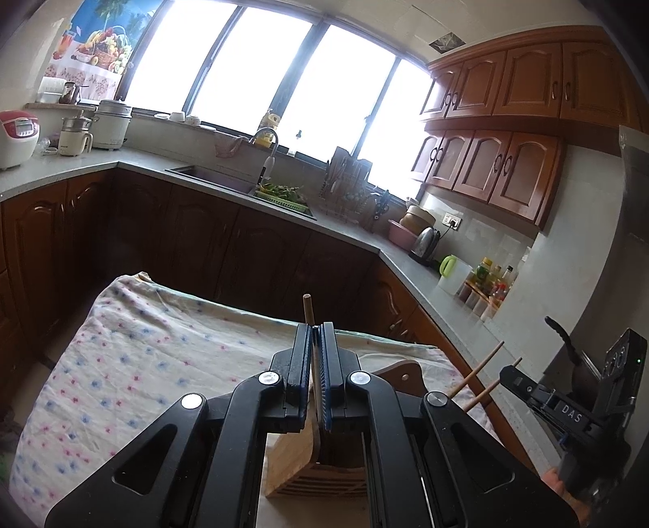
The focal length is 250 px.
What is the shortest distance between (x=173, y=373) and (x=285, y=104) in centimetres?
180.4

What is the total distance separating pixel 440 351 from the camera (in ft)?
1.927

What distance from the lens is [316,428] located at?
0.151 m

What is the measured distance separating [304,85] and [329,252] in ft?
4.248

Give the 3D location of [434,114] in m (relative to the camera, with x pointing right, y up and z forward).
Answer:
(0.814, 1.013, 1.297)

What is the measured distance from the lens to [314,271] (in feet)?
4.128

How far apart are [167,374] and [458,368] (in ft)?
2.281

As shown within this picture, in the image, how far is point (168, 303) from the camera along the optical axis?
37.4 centimetres

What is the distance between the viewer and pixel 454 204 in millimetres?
1545

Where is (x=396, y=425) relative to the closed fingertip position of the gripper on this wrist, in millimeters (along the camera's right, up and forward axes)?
(22, -7, -77)

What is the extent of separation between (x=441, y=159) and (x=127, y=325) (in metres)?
1.707

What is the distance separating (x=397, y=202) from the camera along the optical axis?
1879 mm

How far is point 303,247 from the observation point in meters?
1.200

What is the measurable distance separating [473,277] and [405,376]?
3.816 ft

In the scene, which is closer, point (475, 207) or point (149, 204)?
point (149, 204)

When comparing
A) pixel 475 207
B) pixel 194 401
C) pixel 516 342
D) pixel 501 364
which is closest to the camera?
pixel 194 401

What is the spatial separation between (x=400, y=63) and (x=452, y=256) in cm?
167.3

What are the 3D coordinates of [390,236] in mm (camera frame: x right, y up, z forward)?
(535, 209, 1647)

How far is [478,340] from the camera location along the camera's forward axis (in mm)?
663

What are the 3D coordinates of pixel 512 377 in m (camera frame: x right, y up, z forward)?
(0.184, -0.102, 0.158)

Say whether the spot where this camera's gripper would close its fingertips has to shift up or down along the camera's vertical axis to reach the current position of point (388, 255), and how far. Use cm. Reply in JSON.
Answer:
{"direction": "up", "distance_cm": 8.9}

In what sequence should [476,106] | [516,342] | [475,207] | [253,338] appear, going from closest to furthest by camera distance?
[253,338], [516,342], [476,106], [475,207]

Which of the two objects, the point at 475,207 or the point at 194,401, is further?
the point at 475,207

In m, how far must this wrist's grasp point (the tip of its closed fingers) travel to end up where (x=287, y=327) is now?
0.331

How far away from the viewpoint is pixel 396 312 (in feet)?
3.171

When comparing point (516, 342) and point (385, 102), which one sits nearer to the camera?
point (516, 342)

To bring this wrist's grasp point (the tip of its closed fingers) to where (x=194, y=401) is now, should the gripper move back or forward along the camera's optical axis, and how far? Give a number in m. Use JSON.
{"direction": "back", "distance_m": 0.070}
